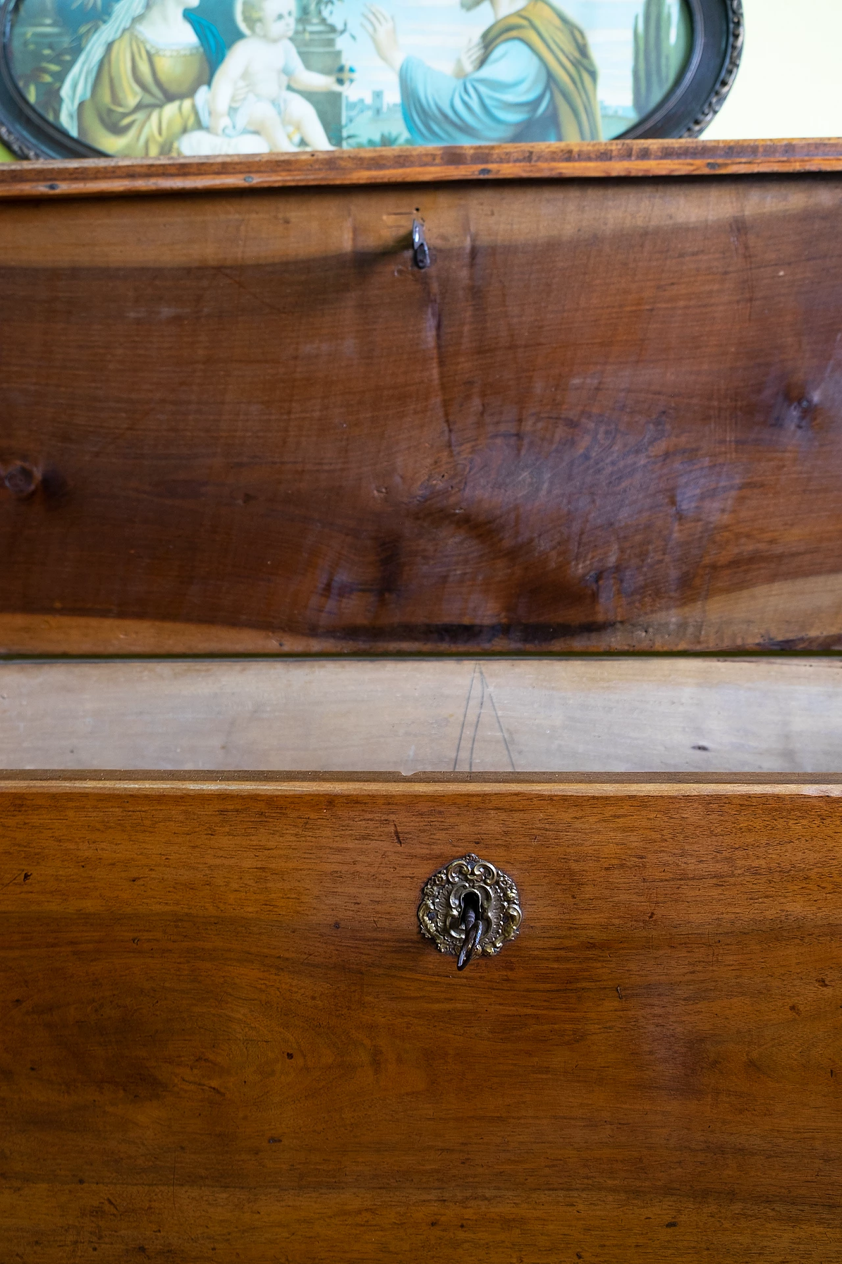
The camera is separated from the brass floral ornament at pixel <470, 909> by 50.0cm.
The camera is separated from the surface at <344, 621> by 72.0cm.
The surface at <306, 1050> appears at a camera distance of 52.1cm.
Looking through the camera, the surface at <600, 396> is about 67.5cm away.
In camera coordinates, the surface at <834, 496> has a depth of 68.6cm.
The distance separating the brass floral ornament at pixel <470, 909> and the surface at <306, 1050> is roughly 12.0cm.
